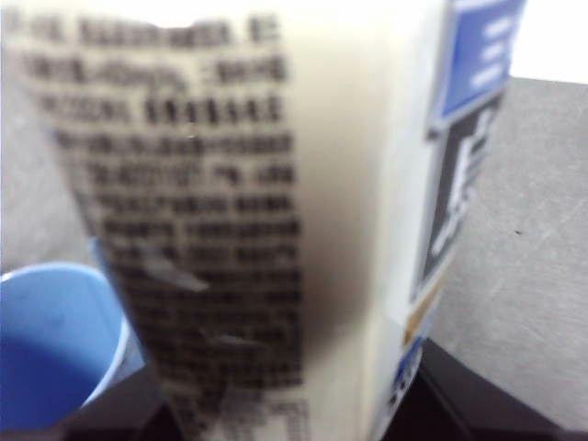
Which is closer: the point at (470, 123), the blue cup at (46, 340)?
The point at (470, 123).
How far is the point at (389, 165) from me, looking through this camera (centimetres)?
Around 5.1 cm.
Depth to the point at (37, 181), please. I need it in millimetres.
Somewhere near 399 mm.
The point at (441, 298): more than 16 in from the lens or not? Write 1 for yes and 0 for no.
0
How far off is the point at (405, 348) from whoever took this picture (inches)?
Somewhere near 2.8 in.
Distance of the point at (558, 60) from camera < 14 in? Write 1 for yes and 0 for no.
0
